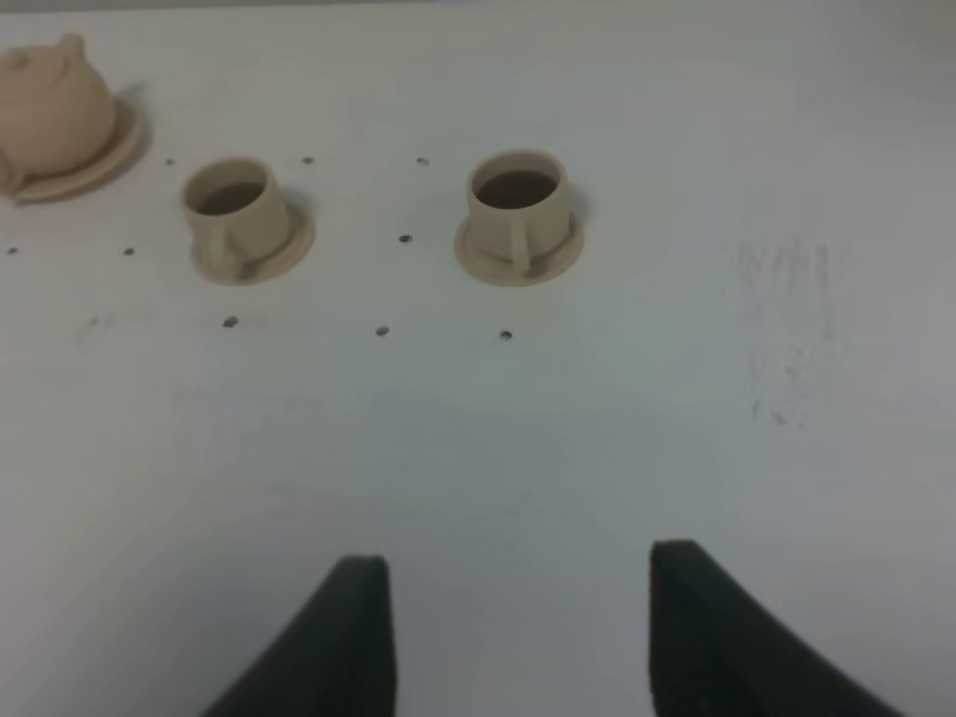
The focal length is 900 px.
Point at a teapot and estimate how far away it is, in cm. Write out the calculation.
Pixel: (57, 108)
Edges: (58, 45), (58, 174)
Size in pixels = 174 - 45 = 129 px
True size ≈ 8.2 cm
Depth = focal length × true size / size in pixels = 900 × 8.2 / 129 = 57.2 cm
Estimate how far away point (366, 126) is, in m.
0.627
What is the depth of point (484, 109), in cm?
62.3
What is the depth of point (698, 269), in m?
0.496
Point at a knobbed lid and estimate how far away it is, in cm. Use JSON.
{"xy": [32, 70], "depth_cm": 57.7}
